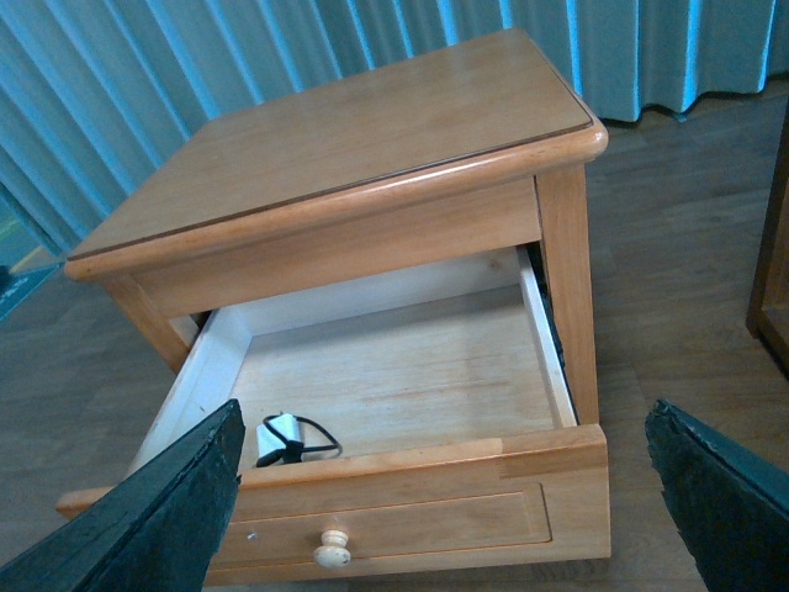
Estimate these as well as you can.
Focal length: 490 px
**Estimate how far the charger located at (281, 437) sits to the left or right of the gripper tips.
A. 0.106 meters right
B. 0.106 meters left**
B

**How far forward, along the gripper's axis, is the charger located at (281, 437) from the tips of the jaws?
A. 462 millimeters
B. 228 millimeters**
B

